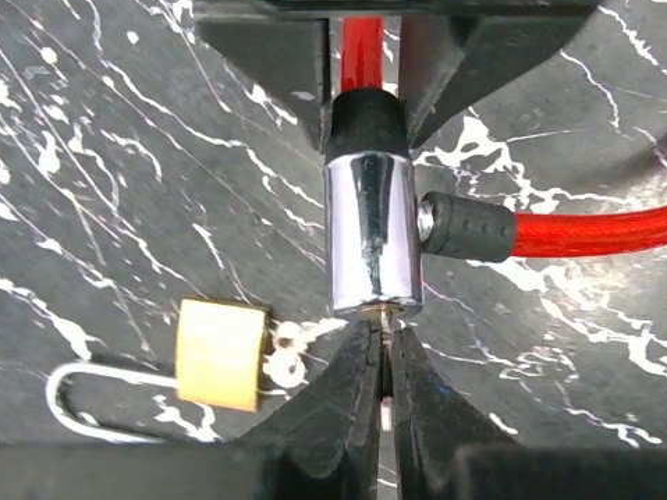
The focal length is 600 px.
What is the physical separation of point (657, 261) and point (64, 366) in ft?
1.068

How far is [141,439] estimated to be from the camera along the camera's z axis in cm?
35.7

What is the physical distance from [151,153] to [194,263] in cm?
6.3

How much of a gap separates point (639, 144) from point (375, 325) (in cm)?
20.8

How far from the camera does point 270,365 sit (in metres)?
0.329

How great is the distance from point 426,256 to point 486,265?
0.102 ft

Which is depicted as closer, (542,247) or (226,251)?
(542,247)

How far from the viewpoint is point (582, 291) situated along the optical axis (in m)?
0.295

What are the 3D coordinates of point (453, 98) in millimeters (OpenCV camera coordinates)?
(28, -35, 137)

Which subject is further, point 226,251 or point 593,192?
point 226,251

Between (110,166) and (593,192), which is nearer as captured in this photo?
(593,192)

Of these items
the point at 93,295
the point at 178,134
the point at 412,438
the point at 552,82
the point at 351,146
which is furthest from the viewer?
the point at 93,295

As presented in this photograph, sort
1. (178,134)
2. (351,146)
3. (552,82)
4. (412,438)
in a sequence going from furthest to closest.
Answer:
(178,134)
(552,82)
(351,146)
(412,438)

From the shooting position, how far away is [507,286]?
30.3 centimetres

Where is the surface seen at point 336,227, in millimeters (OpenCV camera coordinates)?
(1, -6, 153)

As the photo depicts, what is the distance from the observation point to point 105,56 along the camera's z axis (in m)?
0.334

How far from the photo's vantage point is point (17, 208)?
356 mm

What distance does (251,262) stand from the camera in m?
0.331

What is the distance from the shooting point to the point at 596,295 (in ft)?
0.963

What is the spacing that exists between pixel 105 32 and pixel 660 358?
33.6 cm

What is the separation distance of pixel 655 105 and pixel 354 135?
0.645 feet

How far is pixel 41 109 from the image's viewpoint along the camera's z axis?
0.346 meters

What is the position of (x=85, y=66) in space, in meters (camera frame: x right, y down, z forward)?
(-0.131, -0.098, 0.337)
